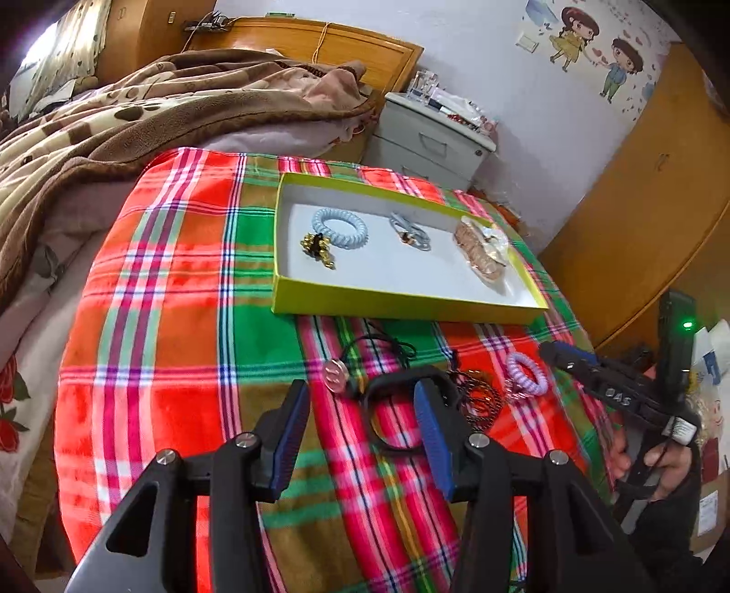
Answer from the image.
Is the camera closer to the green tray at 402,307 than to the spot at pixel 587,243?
yep

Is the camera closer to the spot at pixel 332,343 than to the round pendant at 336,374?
nope

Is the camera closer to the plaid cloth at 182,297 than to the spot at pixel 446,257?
yep

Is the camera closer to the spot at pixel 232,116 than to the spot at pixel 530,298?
nope

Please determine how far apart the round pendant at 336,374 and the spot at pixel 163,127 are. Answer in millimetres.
475 mm

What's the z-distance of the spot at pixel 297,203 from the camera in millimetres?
266 mm

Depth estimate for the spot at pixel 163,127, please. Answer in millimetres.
292 mm

